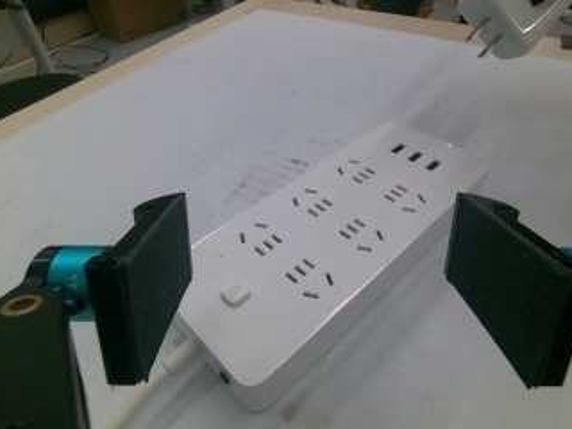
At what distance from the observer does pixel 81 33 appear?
238.2cm

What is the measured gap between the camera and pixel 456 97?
15.13 inches

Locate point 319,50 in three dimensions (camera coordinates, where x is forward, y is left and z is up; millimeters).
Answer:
(479, -41, 202)

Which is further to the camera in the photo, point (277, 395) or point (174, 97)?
point (174, 97)

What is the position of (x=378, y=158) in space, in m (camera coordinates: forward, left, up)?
(0.270, -0.064, 0.039)

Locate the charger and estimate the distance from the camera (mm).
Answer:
[515,24], 207 mm

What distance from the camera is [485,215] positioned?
0.09 meters

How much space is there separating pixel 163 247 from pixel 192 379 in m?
0.13

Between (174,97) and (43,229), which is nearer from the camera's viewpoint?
(43,229)

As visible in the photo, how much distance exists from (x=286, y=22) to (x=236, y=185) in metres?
0.36

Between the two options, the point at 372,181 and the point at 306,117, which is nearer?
the point at 372,181

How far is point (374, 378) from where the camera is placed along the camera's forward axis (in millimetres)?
192

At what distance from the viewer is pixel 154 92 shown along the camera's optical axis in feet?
1.38

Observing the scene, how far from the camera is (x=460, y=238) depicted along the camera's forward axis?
104 mm

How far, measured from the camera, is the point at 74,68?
2092 mm

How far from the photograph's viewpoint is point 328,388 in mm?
189

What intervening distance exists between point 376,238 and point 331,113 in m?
0.19

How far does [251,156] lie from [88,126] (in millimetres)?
176
